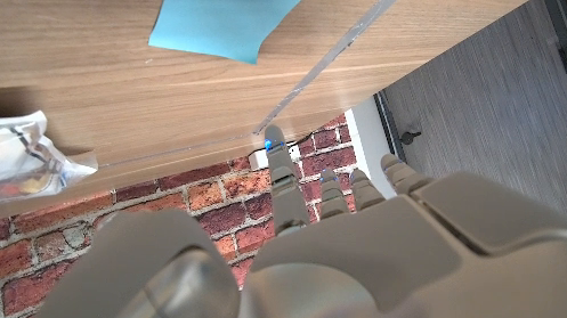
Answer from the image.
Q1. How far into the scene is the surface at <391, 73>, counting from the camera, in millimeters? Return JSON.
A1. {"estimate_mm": 385}

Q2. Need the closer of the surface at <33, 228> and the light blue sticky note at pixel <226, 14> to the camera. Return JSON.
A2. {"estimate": "light blue sticky note at pixel <226, 14>"}

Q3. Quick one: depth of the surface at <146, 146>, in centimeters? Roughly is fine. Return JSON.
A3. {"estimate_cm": 37}

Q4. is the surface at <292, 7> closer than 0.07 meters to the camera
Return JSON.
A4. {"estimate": false}

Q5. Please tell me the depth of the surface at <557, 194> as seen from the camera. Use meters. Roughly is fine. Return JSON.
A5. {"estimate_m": 1.09}

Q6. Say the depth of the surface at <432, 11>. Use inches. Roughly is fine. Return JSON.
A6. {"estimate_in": 9}

